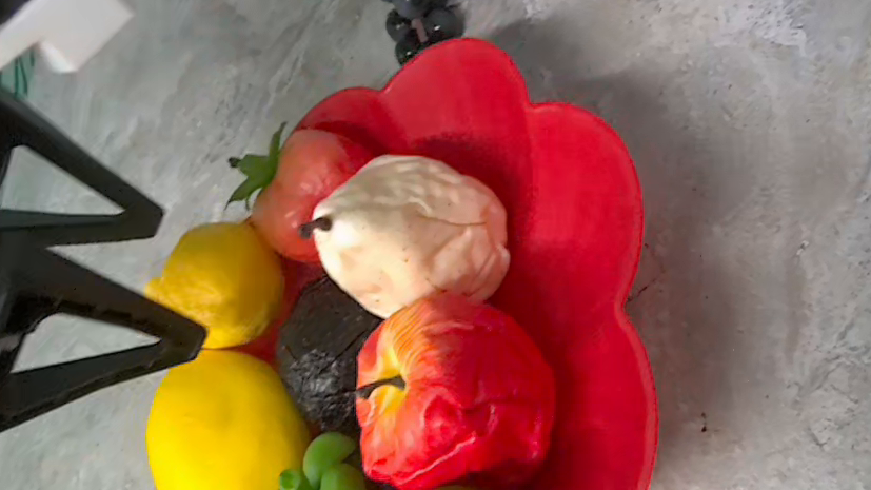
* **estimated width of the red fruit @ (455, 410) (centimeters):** 7.2
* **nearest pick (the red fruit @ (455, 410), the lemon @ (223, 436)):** red fruit
